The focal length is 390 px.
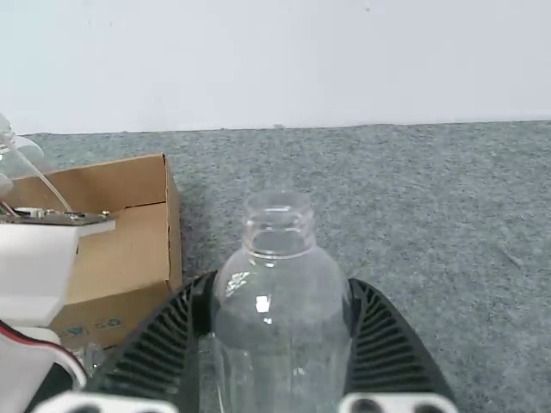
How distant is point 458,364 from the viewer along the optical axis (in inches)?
8.57

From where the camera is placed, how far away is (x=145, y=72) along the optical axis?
38.5 cm

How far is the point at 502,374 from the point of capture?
0.695 ft

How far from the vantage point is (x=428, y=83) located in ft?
1.16

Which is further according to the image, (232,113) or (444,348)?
(232,113)

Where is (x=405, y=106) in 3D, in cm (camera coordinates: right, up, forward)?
(12.6, 9.4, 36.8)

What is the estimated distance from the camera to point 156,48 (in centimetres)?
37.1

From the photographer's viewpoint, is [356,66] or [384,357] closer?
[384,357]

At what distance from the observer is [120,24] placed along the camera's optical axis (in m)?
0.37

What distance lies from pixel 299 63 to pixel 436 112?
138 millimetres

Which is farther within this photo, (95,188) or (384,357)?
(95,188)

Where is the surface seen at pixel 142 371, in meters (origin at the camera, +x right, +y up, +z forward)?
(-0.027, -0.035, 0.083)

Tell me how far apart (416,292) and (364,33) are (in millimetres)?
219

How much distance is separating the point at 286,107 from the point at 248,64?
53 mm

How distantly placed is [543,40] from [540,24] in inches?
0.55

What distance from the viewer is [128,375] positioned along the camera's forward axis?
0.265ft

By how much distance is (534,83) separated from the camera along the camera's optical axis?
341 mm

